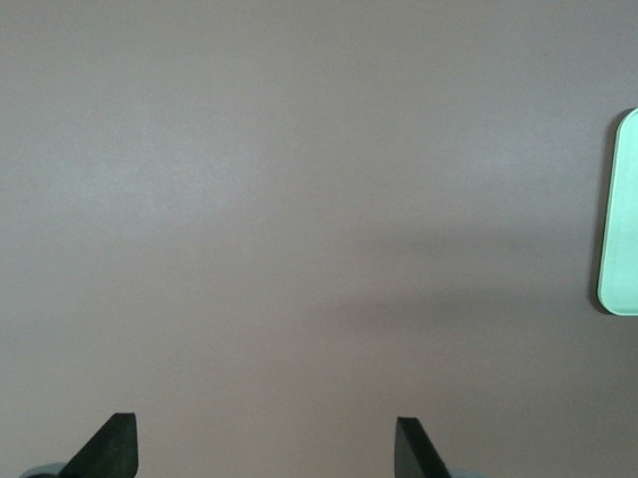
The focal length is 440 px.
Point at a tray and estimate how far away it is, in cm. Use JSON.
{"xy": [630, 216], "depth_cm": 56.2}
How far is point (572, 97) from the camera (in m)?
0.54
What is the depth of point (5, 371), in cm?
60.6
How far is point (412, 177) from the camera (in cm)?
56.0
